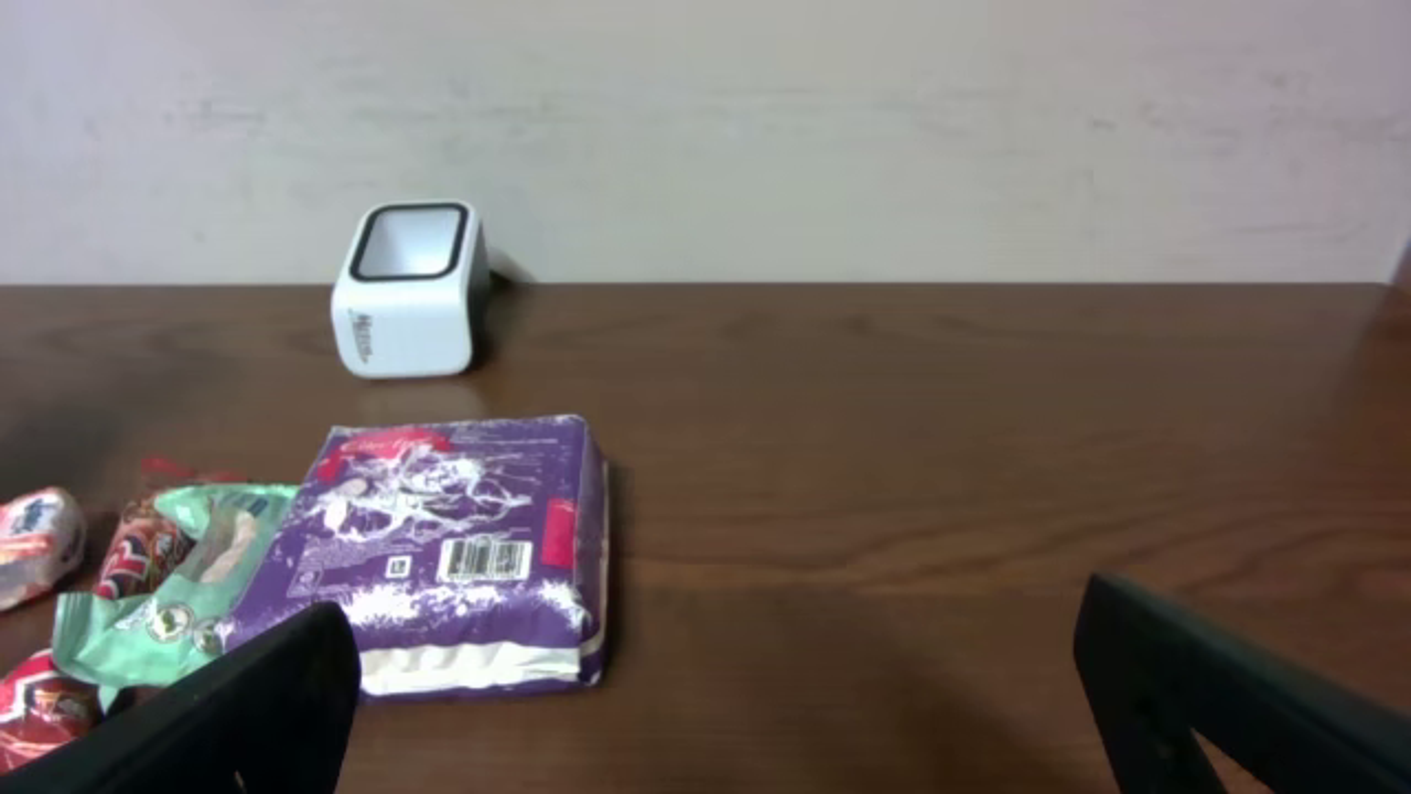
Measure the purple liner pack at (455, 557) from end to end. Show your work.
Real span ≈ 12.6 cm
Endpoints: (263, 564), (607, 553)
Apparent span = √((607 − 263)² + (564 − 553)²) = 344 px
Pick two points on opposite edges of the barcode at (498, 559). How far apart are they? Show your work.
Real span ≈ 3.1 cm
Endpoints: (442, 559), (530, 559)
Apparent span = 530 − 442 = 88 px
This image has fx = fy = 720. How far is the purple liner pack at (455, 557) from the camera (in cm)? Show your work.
Depth = focal length × real span ÷ apparent span = 720 × 12.6 ÷ 344 = 26.4 cm
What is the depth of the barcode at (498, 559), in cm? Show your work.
Depth = focal length × real span ÷ apparent span = 720 × 3.1 ÷ 88 = 25.4 cm
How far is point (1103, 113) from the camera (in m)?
0.53
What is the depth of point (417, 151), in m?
0.56
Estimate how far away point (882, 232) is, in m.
0.58
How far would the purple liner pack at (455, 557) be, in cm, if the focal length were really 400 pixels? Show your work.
Depth = focal length × real span ÷ apparent span = 400 × 12.6 ÷ 344 = 14.7 cm
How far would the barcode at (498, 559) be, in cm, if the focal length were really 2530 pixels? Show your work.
Depth = focal length × real span ÷ apparent span = 2530 × 3.1 ÷ 88 = 89.1 cm
